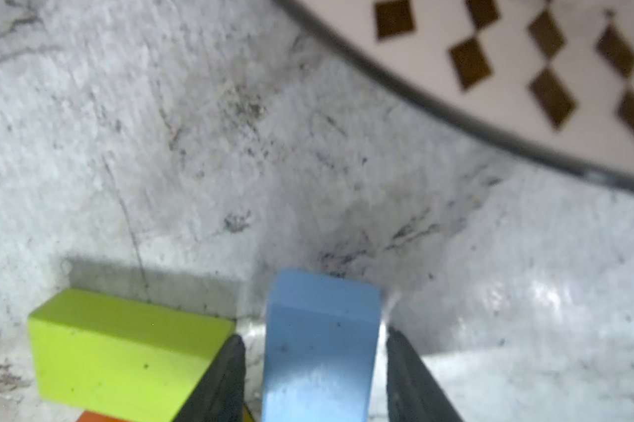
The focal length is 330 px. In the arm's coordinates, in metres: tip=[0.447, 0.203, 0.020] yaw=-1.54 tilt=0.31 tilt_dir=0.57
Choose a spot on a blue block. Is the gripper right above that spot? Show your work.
Blue block: at (322, 306)
Where the gripper would land: (318, 356)
Error right in the image ≈ 0.002 m
Error up in the image ≈ 0.022 m
Image right, in the arm's axes = (cos(yaw), sin(yaw)) = (cos(-1.54), sin(-1.54)) = (0.031, -1.000)
Image up, in the arm's axes = (-sin(yaw), cos(yaw)) = (1.000, 0.031)
Move = error right × image right + error up × image up = 0.002 × (0.031, -1.000) + 0.022 × (1.000, 0.031) = (0.022, -0.001) m
Goal = tip + move = (0.447, 0.203) + (0.022, -0.001) = (0.469, 0.202) m
Length of the move = √(0.022² + (-0.001)²) = 0.022 m
Lined up (within 0.02 m)? 0.022 ≥ 0.02, so no
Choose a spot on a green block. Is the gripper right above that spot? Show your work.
Green block: at (120, 352)
Where the gripper would land: (318, 356)
Error right in the image ≈ -0.056 m
Error up in the image ≈ 0.001 m
Image right, in the arm's axes = (cos(yaw), sin(yaw)) = (cos(-1.54), sin(-1.54)) = (0.031, -1.000)
Image up, in the arm's axes = (-sin(yaw), cos(yaw)) = (1.000, 0.031)
Move = error right × image right + error up × image up = -0.056 × (0.031, -1.000) + 0.001 × (1.000, 0.031) = (-0.001, 0.056) m
Goal = tip + move = (0.447, 0.203) + (-0.001, 0.056) = (0.446, 0.259) m
Length of the move = √((-0.001)² + 0.056²) = 0.056 m
Lined up (within 0.02 m)? 0.056 ≥ 0.02, so no
